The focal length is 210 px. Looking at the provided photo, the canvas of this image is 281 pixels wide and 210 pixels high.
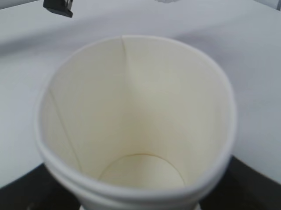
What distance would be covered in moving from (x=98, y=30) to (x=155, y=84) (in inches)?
14.17

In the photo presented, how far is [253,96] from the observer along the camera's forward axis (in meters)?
0.234

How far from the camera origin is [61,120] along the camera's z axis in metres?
0.083

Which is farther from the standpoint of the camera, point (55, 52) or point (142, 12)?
point (142, 12)

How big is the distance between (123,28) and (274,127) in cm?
31.6

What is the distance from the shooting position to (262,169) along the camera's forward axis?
6.87 inches

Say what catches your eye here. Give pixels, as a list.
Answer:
- cup [136,127]

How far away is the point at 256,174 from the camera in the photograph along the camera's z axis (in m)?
0.074

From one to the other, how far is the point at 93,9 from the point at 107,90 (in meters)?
0.475

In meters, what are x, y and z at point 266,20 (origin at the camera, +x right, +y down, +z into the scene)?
(0.206, -0.126, 0.357)

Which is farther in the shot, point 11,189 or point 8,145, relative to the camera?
point 8,145

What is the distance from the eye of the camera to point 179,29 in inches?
15.01

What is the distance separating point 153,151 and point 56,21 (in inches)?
17.93

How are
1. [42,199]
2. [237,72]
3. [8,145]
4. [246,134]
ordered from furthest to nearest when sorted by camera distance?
[237,72] > [8,145] > [246,134] > [42,199]

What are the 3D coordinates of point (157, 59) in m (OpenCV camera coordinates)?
(0.007, -0.017, 0.096)

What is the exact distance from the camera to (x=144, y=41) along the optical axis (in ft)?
0.304

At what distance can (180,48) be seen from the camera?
0.087 meters

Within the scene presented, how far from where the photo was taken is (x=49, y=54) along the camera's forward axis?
0.380m
